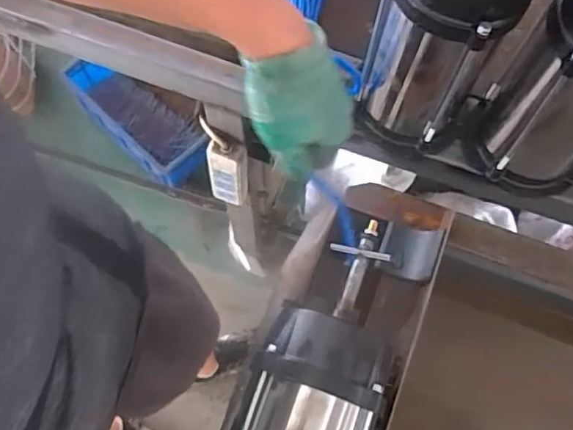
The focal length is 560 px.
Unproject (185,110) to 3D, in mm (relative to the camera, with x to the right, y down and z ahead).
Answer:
(-267, -274, 1521)

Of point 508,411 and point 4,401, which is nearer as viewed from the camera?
point 4,401

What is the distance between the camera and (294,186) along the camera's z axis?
1.458 metres

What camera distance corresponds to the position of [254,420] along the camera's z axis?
453 mm

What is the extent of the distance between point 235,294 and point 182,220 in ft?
0.775

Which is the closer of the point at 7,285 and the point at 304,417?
the point at 7,285

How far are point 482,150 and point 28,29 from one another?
57.7cm

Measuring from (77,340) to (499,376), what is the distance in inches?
24.23

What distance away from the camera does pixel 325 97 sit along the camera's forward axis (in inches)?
16.83

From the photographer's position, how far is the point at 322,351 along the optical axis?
1.516 feet

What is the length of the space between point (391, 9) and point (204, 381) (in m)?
0.950

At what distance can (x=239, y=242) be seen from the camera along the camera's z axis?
127.8cm

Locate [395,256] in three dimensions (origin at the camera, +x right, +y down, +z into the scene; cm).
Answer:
(11.8, 4.6, 60.3)

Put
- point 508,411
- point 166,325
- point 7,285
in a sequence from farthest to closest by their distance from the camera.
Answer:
1. point 508,411
2. point 166,325
3. point 7,285

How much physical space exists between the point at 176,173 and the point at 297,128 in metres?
1.003

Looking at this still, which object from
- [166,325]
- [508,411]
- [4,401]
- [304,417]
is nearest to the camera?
[4,401]

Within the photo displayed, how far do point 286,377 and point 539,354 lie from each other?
1.568 feet

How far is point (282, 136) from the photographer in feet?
1.430

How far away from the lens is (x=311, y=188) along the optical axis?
4.760ft

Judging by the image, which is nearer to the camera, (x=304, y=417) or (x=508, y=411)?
(x=304, y=417)

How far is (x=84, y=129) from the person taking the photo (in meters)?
1.403

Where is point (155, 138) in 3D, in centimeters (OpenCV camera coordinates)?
(-32.9, -18.9, 143.0)

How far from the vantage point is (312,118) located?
0.431m
